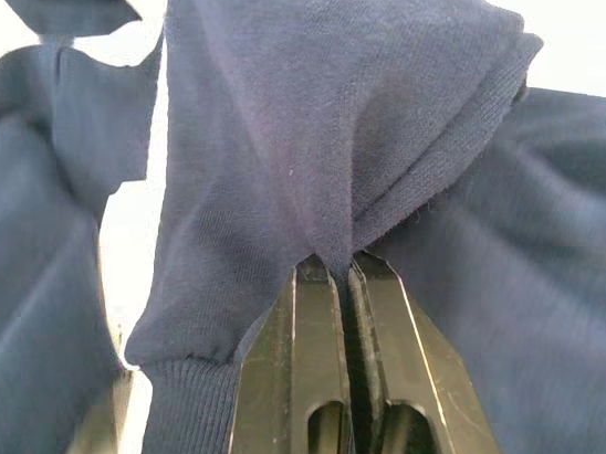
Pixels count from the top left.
* **the fabric at column 326, row 151 z distance from camera:** 0.085 m
* **closer to camera (the spot at pixel column 196, row 327 vs the spot at pixel column 202, row 65):** the spot at pixel column 196, row 327
* **farther from lens, the spot at pixel column 333, row 372 or the spot at pixel column 34, row 126:** the spot at pixel column 34, row 126
* **estimated depth of the spot at pixel column 79, row 135:** 0.161 m
* **depth at the spot at pixel column 185, row 409:** 0.087 m
